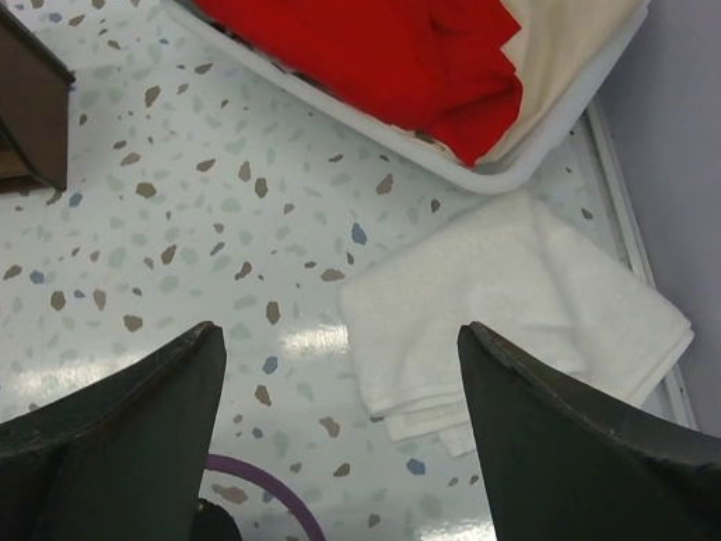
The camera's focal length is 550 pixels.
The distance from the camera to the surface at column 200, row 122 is 534 mm.
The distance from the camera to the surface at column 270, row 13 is 399 mm.
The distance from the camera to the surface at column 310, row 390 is 467 mm.
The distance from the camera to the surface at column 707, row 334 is 449 mm.
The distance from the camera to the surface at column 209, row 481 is 453 mm.
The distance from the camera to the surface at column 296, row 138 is 524 mm.
